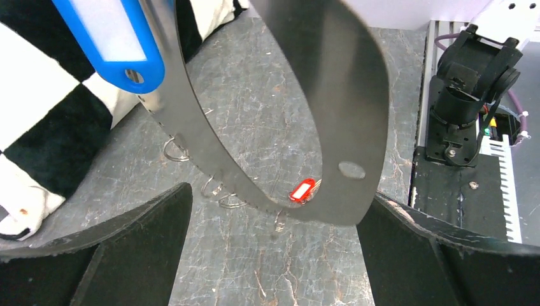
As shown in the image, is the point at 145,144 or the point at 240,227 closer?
the point at 240,227

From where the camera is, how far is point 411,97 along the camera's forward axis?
502 mm

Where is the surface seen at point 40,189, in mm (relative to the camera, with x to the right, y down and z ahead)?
(-358, 55, 418)

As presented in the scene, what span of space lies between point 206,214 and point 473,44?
42.3 cm

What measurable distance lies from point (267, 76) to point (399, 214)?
0.521 m

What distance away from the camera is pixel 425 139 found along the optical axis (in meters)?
0.443

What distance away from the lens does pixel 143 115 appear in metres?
0.556

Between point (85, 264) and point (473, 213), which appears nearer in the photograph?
point (85, 264)

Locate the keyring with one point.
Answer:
(302, 190)

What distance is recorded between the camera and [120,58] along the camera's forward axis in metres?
0.089

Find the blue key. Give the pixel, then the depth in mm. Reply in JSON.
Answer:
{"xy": [113, 37], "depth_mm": 83}

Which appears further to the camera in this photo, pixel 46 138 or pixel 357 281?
pixel 46 138

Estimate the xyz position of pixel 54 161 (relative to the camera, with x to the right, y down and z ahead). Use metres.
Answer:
(-0.331, 0.012, 0.410)

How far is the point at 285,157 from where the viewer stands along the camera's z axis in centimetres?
45.5

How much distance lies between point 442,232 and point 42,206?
53.1cm

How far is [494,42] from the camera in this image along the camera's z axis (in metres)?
0.328

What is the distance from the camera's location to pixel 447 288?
0.068 meters

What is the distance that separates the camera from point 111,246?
0.249 feet

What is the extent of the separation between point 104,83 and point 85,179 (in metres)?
0.171
